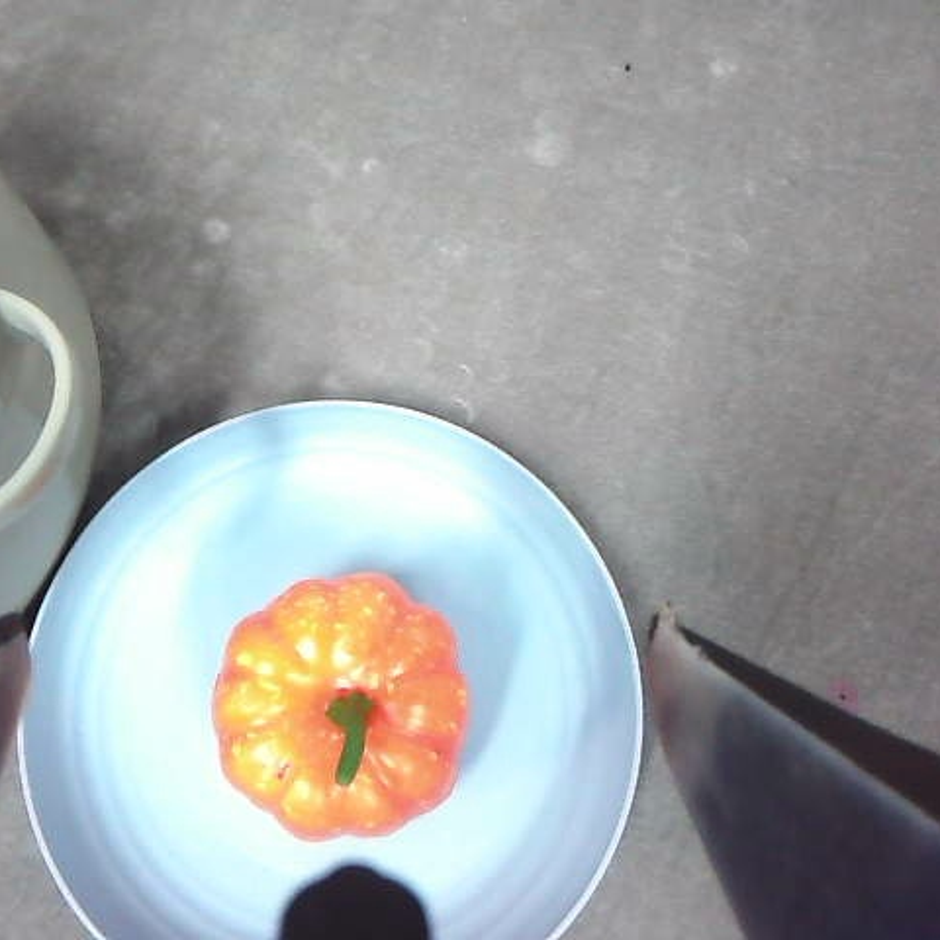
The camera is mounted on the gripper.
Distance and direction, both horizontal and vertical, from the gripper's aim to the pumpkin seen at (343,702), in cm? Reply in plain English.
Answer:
Correction is 0.1 cm right and 8.0 cm down.
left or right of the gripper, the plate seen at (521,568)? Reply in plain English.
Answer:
Pretty sure it's right.
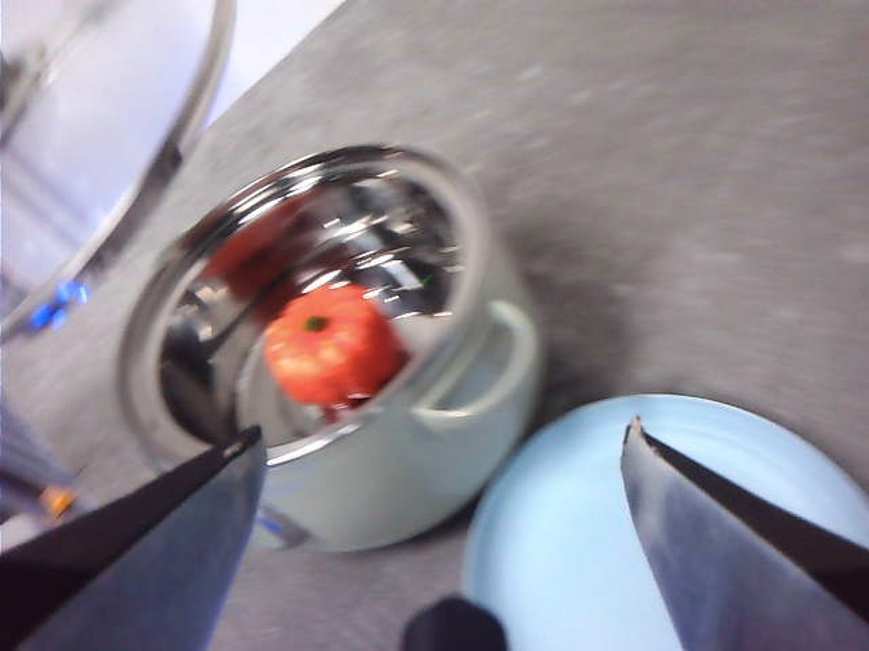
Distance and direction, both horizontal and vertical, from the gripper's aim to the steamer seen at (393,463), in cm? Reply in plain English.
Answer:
Correction is 2.6 cm left and 10.2 cm down.
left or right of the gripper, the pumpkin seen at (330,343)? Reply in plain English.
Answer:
Pretty sure it's left.
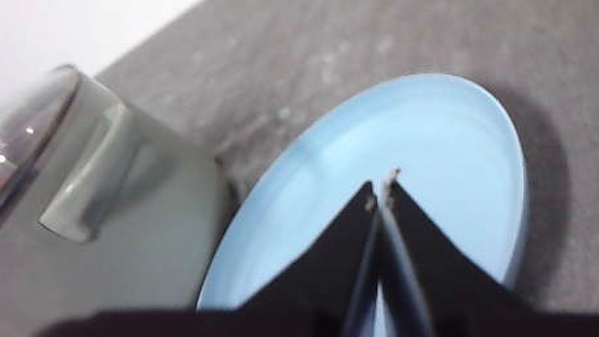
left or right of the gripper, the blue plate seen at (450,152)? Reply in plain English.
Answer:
Pretty sure it's right.
